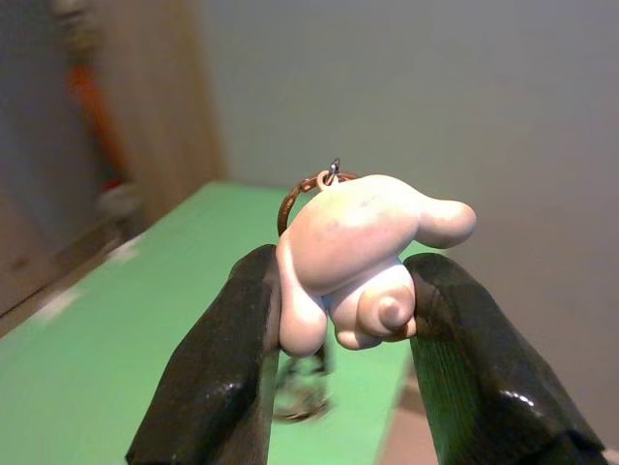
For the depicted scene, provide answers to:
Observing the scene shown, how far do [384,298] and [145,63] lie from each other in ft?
3.227

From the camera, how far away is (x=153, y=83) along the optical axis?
917 mm

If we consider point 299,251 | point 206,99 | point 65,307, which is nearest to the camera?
point 299,251

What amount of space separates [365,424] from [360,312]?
0.331m

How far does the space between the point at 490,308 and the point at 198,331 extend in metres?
0.050

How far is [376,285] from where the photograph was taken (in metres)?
0.083

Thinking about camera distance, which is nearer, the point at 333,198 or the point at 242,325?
the point at 242,325

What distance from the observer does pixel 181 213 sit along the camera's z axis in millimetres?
743

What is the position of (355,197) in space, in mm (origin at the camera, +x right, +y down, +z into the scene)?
(9, -7, 85)

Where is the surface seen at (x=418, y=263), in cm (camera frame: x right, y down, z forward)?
(2.3, 0.7, 8.4)

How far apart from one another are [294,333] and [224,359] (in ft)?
0.068

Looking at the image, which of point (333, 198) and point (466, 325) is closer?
point (466, 325)

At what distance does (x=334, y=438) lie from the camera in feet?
1.180

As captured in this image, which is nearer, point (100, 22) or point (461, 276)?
point (461, 276)

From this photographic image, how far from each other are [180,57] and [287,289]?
34.48 inches

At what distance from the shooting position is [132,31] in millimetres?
862

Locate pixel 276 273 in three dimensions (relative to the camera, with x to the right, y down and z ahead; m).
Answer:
(-0.007, 0.009, 0.081)

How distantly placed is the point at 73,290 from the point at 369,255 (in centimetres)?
59.9

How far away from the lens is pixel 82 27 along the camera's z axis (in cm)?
93.6

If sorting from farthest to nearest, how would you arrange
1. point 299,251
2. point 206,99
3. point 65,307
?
1. point 206,99
2. point 65,307
3. point 299,251

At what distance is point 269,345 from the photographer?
0.068 meters

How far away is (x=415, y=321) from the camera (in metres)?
0.083

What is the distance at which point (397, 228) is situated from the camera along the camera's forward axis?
0.083m
